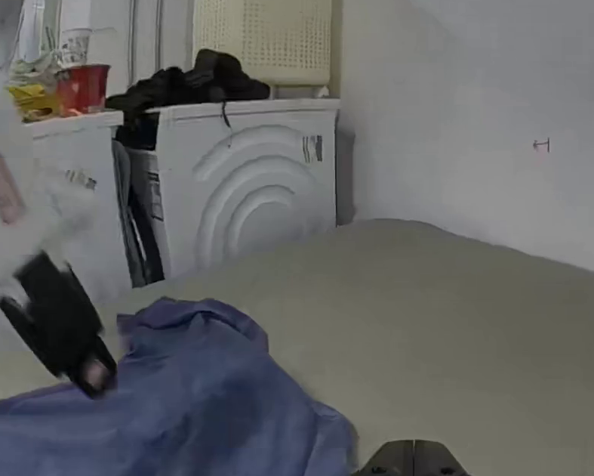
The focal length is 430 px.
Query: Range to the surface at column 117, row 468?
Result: around 368 mm
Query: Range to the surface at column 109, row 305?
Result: around 762 mm
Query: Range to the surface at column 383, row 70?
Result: around 1225 mm
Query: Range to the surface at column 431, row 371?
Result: around 498 mm
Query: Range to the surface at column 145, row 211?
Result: around 1008 mm
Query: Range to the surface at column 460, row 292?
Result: around 716 mm
